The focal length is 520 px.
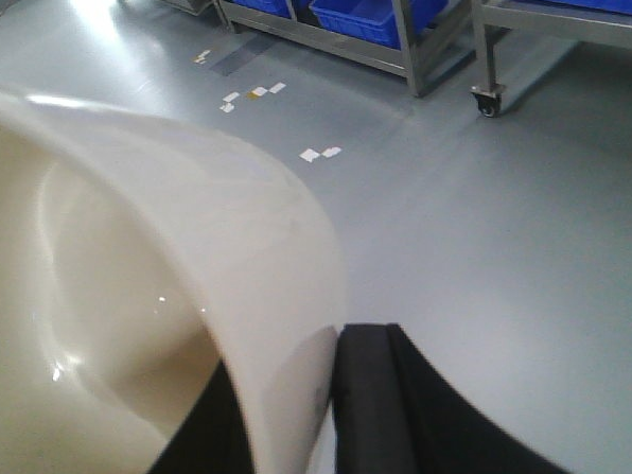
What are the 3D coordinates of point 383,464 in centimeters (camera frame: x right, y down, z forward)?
(1.0, 3.5, 8.3)

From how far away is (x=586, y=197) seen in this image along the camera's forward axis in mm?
1319

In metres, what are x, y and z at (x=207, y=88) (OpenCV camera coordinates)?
(-0.481, -0.658, 2.297)

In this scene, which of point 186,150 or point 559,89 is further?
point 559,89

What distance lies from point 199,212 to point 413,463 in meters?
0.06

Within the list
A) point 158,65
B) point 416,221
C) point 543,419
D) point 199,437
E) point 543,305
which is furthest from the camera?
point 158,65

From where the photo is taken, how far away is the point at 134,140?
0.11 metres

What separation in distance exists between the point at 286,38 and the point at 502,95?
970 millimetres

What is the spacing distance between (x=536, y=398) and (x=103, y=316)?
105.1cm

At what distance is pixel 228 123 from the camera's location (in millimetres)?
2060

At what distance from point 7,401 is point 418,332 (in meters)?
1.12

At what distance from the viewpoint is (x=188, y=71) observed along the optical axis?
8.054ft

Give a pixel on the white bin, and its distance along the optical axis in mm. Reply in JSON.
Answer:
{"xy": [136, 291], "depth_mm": 179}

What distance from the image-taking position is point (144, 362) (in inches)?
7.14

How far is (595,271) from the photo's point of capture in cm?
118.6

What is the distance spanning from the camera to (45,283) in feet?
0.57

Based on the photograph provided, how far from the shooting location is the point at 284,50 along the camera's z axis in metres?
2.30

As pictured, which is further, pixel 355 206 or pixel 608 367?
pixel 355 206
